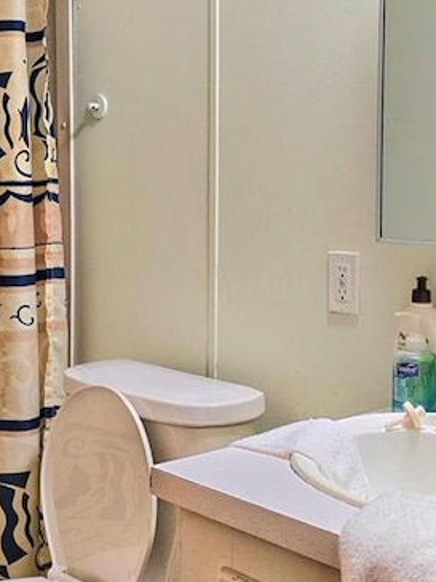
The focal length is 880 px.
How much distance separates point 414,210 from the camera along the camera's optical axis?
5.18 feet

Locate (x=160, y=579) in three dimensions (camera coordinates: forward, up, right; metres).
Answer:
(1.83, -0.57, -0.12)

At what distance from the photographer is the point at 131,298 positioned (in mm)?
2258

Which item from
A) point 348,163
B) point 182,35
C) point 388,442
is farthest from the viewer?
point 182,35

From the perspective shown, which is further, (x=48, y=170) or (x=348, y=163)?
(x=48, y=170)

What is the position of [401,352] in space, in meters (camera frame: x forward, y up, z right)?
(1.56, -0.10, 0.32)

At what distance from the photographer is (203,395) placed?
1.84 m

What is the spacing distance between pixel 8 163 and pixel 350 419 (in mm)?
1161

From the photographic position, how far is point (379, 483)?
1.42 metres

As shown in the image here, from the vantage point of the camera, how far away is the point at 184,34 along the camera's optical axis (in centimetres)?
202

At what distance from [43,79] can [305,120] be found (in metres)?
0.84

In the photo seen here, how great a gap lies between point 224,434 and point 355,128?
0.66m

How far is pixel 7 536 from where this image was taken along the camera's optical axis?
7.49ft

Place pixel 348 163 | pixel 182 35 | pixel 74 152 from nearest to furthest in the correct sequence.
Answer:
pixel 348 163
pixel 182 35
pixel 74 152

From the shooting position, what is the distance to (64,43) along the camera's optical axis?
2.39m

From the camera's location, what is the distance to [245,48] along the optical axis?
6.15ft

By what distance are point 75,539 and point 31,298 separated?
2.03ft

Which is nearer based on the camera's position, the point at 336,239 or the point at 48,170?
the point at 336,239

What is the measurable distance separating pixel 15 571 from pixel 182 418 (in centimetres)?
83

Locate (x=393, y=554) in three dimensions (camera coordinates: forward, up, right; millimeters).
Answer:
(1017, -286, 192)

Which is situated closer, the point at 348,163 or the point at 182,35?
the point at 348,163

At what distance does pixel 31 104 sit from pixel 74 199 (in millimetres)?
293

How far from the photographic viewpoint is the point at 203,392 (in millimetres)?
1870
